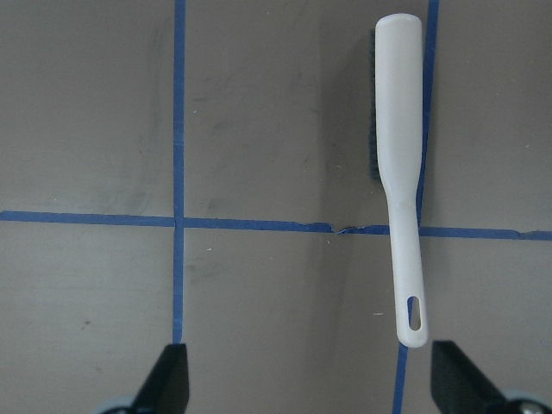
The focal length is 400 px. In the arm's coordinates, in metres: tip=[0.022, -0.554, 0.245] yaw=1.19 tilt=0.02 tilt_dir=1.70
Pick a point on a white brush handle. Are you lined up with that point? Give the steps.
White brush handle: at (398, 30)
Spot straight below the gripper: (286, 244)
Offset right in the image ≈ 0.092 m
Offset up in the image ≈ 0.187 m
Image right, in the arm's axes = (cos(yaw), sin(yaw)) = (cos(1.19), sin(1.19)) = (0.372, 0.928)
Image up, in the arm's axes = (-sin(yaw), cos(yaw)) = (-0.928, 0.372)
Move = offset right * image right + offset up * image up = 0.092 * (0.372, 0.928) + 0.187 * (-0.928, 0.372) = (-0.139, 0.155) m
New position = tip + move = (0.022, -0.554) + (-0.139, 0.155) = (-0.117, -0.399) m
Distance to move = sqrt((-0.139)^2 + 0.155^2) = 0.208 m
Lined up (within 0.02 m)? 0.208 >= 0.02, so no
